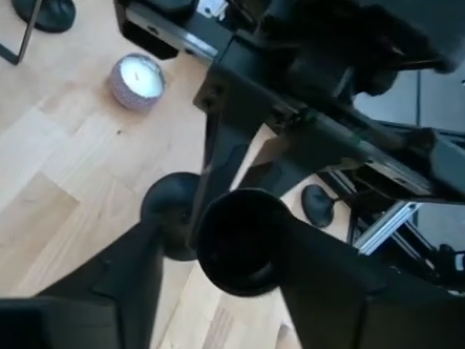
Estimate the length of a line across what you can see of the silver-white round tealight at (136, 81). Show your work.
True size ≈ 6.0 cm
Opposite edges: (115, 63), (158, 99)
Size in the image = √((158 − 115)² + (99 − 63)²) = 56 px
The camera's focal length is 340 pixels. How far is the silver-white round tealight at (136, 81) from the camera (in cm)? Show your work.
Distance = focal length × true size ÷ size in the image = 340 × 6.0 ÷ 56 = 36.4 cm
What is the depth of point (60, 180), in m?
0.324
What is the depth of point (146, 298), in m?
0.078
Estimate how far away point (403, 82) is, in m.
3.279
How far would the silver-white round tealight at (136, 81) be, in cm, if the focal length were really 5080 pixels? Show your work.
Distance = focal length × true size ÷ size in the image = 5080 × 6.0 ÷ 56 = 544.3 cm
